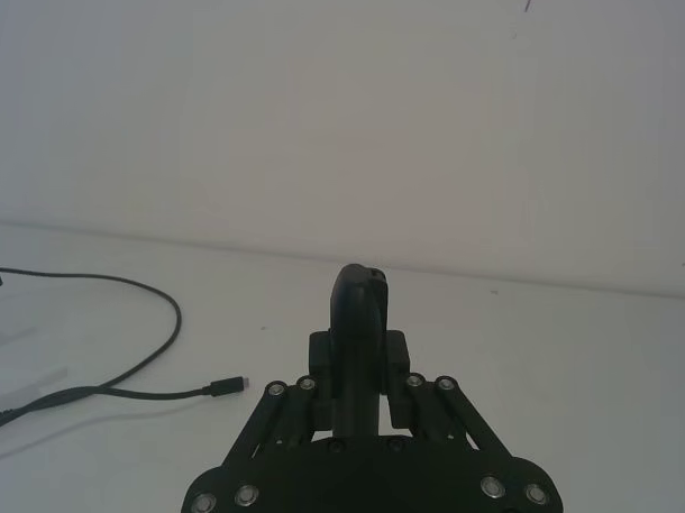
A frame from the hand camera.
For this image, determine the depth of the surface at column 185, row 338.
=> 42.4 centimeters.
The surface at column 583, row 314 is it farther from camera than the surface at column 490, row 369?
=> Yes.
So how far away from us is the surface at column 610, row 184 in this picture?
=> 50.8 centimeters.
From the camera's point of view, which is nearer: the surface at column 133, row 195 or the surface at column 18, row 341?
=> The surface at column 18, row 341.
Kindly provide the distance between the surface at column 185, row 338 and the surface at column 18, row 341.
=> 16.2 centimeters.
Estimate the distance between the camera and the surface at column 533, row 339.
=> 43.9 centimeters.
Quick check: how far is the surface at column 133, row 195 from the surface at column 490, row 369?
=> 54.6 centimeters.
